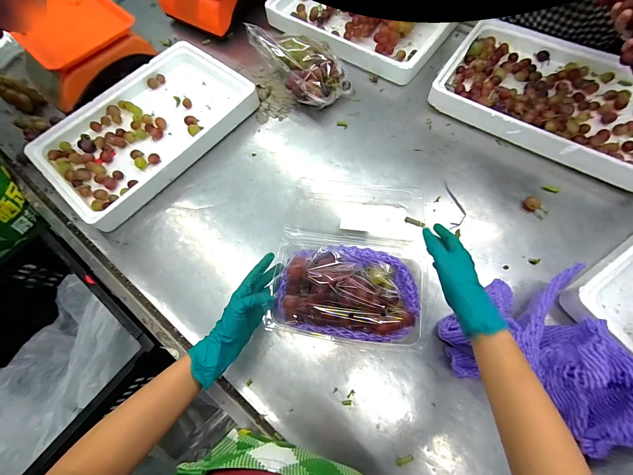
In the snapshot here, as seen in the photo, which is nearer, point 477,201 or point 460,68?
point 477,201

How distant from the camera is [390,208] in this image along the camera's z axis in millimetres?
596

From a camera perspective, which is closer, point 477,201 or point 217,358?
point 217,358

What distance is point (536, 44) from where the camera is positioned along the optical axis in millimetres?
745

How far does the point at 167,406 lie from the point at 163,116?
663 millimetres

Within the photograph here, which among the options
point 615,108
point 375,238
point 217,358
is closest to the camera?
point 217,358

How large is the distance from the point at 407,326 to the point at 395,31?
0.74m

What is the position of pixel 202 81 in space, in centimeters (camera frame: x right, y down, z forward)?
(-30.6, -41.8, 75.3)

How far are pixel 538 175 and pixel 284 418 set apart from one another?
0.71 meters

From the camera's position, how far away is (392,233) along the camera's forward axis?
22.63 inches

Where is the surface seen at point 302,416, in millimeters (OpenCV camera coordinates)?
(-23, 295, 463)

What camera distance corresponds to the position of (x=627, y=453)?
1.100 feet

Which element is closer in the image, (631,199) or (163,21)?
(631,199)

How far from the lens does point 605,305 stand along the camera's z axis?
490mm

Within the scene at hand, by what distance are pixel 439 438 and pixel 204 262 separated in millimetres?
515

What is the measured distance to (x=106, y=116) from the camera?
0.72 m

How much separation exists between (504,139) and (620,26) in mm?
233

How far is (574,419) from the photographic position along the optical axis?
379mm

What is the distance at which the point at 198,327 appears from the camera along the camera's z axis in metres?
0.52

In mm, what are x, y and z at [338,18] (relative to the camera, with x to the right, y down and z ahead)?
(65, -657, 841)

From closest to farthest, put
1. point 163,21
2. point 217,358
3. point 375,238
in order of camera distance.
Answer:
point 217,358 < point 375,238 < point 163,21

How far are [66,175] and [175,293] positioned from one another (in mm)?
399

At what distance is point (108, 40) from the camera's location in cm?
71.5
